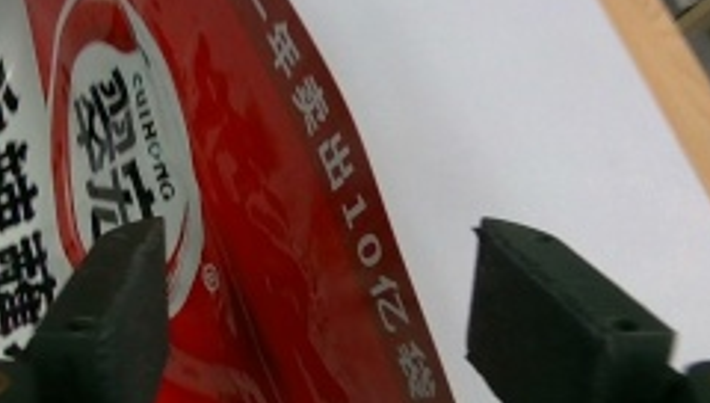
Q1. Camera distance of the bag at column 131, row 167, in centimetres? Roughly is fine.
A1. The camera sees the bag at column 131, row 167 at a depth of 14 centimetres.

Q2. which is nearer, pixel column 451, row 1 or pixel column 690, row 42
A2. Of the two, pixel column 451, row 1 and pixel column 690, row 42, the one nearest the camera is pixel column 451, row 1.

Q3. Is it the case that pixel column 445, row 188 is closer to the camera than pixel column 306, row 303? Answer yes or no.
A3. No.

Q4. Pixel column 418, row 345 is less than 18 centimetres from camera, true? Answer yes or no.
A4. Yes.

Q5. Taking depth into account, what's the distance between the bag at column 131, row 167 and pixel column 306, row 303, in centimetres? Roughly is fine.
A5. From the bag at column 131, row 167 to pixel column 306, row 303 it is 6 centimetres.

